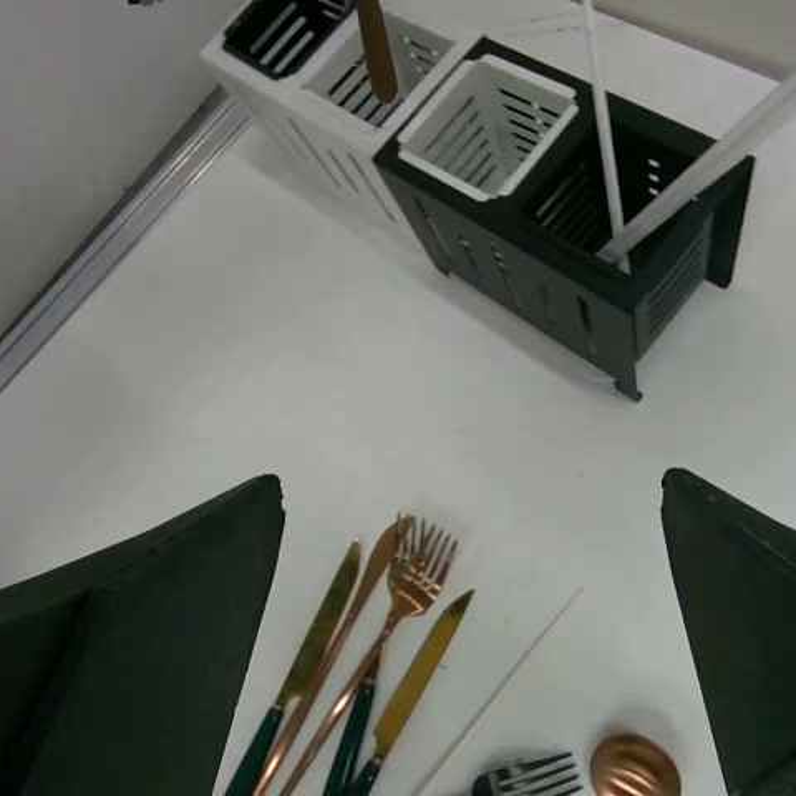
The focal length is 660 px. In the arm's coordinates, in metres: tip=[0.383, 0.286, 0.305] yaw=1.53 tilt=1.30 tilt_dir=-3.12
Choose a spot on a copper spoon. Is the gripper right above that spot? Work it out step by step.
Copper spoon: pixel (629, 763)
Spot straight below the gripper: (587, 613)
Error right in the image ≈ 0.019 m
Error up in the image ≈ -0.079 m
Image right, in the arm's axes = (cos(yaw), sin(yaw)) = (cos(1.53), sin(1.53)) = (0.041, 0.999)
Image up, in the arm's axes = (-sin(yaw), cos(yaw)) = (-0.999, 0.041)
Move = error right × image right + error up × image up = 0.019 × (0.041, 0.999) + (-0.079) × (-0.999, 0.041) = (0.080, 0.016) m
Goal = tip + move = (0.383, 0.286) + (0.080, 0.016) = (0.463, 0.302) m
Distance to move = √(0.080² + 0.016²) = 0.082 m
Lined up (within 0.02 m)? 0.082 ≥ 0.02, so no
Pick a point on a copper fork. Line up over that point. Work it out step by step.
Copper fork: pixel (422, 581)
Spot straight below the gripper: (587, 613)
Error right in the image ≈ -0.106 m
Error up in the image ≈ 0.024 m
Image right, in the arm's axes = (cos(yaw), sin(yaw)) = (cos(1.53), sin(1.53)) = (0.041, 0.999)
Image up, in the arm's axes = (-sin(yaw), cos(yaw)) = (-0.999, 0.041)
Move = error right × image right + error up × image up = -0.106 × (0.041, 0.999) + 0.024 × (-0.999, 0.041) = (-0.028, -0.105) m
Goal = tip + move = (0.383, 0.286) + (-0.028, -0.105) = (0.355, 0.181) m
Distance to move = √((-0.028)² + (-0.105)²) = 0.109 m
Lined up to begin with (within 0.02 m)? 0.109 ≥ 0.02, so no
